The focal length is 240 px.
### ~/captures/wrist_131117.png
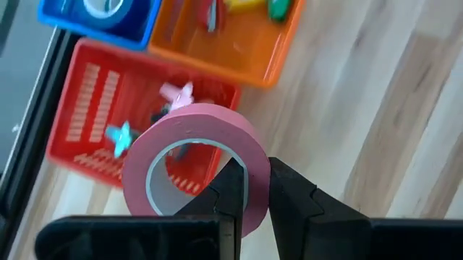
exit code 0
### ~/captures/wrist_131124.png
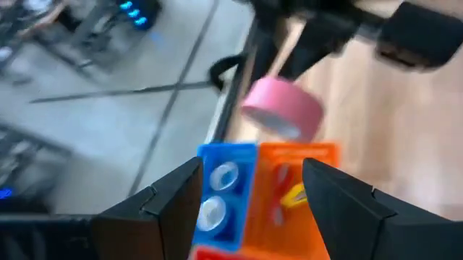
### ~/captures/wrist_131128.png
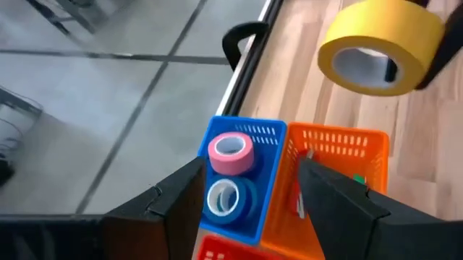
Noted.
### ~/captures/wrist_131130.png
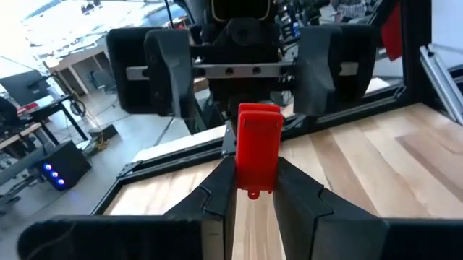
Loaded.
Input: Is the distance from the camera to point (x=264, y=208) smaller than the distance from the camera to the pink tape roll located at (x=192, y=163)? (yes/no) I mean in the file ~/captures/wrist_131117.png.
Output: Yes.
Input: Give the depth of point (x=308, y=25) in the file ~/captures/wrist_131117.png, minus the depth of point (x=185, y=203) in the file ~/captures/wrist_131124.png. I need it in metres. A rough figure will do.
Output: 0.15 m.
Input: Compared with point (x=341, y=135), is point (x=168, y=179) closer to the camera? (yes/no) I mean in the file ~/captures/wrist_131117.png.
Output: Yes.
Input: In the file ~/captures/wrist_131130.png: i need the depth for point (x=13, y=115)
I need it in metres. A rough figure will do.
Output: 3.00 m.
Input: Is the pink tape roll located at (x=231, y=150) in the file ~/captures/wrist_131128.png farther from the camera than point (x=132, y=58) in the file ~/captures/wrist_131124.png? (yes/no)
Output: No.
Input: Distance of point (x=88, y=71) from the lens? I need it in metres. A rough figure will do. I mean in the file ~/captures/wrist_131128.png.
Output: 2.41 m.
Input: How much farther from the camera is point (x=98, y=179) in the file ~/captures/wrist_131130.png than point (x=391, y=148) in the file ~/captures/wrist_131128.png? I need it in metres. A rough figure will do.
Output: 2.50 m.
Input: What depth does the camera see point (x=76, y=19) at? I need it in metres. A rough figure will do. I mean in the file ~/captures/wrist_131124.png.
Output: 2.64 m.
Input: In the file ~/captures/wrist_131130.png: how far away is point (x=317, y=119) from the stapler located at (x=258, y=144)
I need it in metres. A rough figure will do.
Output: 0.47 m.
